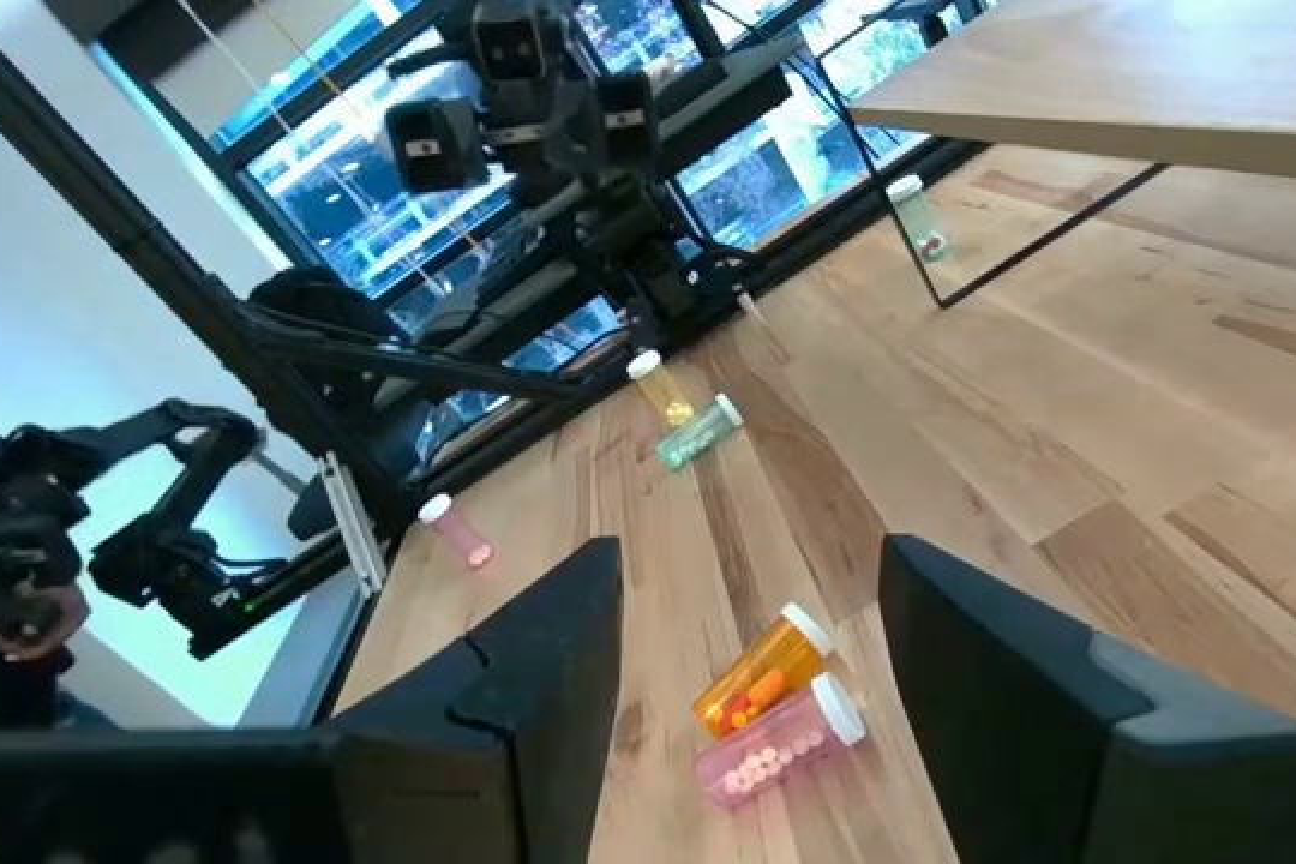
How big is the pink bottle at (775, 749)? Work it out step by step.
Physical span ≈ 6.8 cm
Edges: (708, 795), (850, 700)
Span in the image = √((850 - 708)² + (795 - 700)²) = 171 px
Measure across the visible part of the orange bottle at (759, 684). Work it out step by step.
Physical span ≈ 6.3 cm
Edges: (712, 734), (816, 624)
Span in the image = √((816 - 712)² + (734 - 624)²) = 151 px
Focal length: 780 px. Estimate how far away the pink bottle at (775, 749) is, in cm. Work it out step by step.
Depth = focal length × physical span / span in the image = 780 × 6.8 / 171 = 31.0 cm
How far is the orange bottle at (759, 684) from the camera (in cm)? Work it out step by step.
Depth = focal length × physical span / span in the image = 780 × 6.3 / 151 = 32.5 cm
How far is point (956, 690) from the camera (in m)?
0.083
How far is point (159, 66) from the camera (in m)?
3.256
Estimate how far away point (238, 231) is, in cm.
324.5
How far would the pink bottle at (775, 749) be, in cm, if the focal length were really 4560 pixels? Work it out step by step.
Depth = focal length × physical span / span in the image = 4560 × 6.8 / 171 = 181.3 cm
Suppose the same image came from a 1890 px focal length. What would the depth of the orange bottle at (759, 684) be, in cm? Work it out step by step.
Depth = focal length × physical span / span in the image = 1890 × 6.3 / 151 = 78.9 cm
